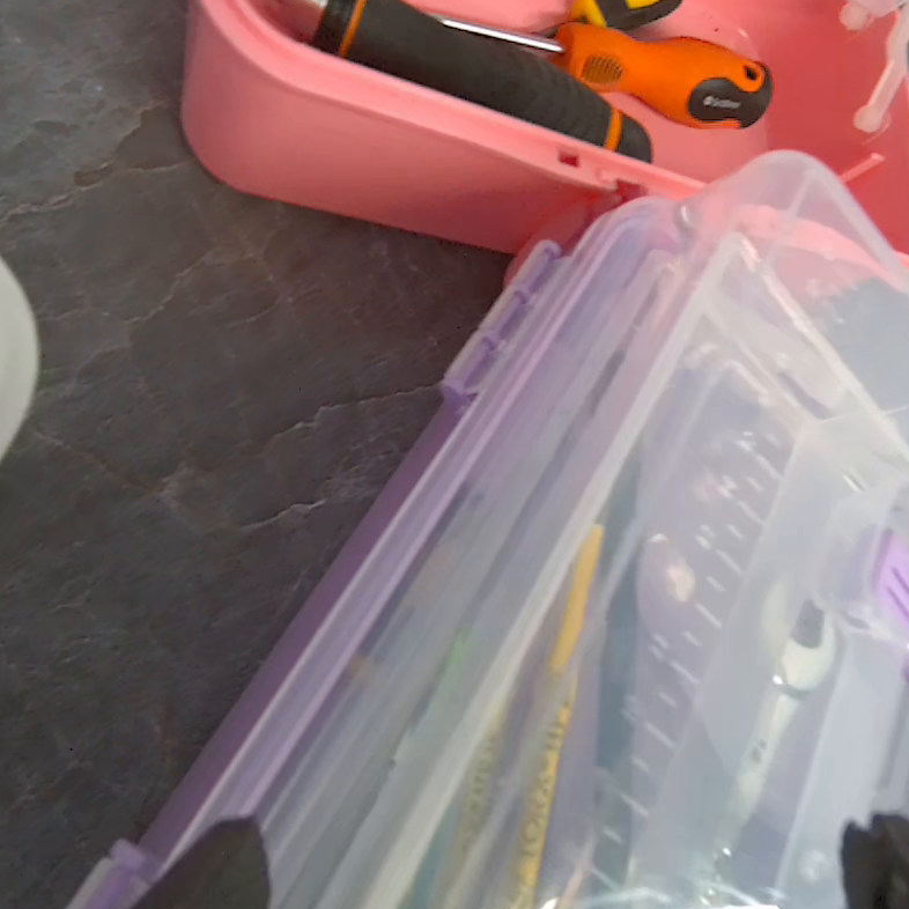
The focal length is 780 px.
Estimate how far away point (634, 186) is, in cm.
22.1
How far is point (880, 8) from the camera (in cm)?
30.1
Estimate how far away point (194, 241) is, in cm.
21.8
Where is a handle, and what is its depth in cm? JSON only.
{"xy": [370, 31], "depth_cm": 24.1}
